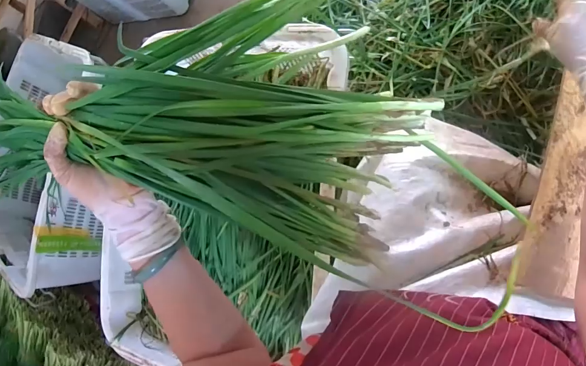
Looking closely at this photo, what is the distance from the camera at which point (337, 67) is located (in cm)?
58.5

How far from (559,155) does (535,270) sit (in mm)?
137

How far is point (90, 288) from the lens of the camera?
3.772 feet

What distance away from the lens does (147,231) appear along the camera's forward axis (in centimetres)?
30.8

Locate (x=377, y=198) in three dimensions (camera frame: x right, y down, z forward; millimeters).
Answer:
(105, 21, 460)

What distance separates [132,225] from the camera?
299 millimetres

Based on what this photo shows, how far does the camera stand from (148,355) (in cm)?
66.0

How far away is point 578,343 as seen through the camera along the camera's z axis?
201mm

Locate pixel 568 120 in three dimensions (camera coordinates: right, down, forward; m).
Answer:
(0.319, -0.064, 0.343)

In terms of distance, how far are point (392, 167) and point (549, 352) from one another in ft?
1.01

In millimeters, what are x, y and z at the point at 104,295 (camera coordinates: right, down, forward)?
(-400, 243, 681)

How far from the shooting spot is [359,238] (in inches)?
13.20

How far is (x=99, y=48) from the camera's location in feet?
4.07

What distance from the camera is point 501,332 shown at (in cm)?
23.7
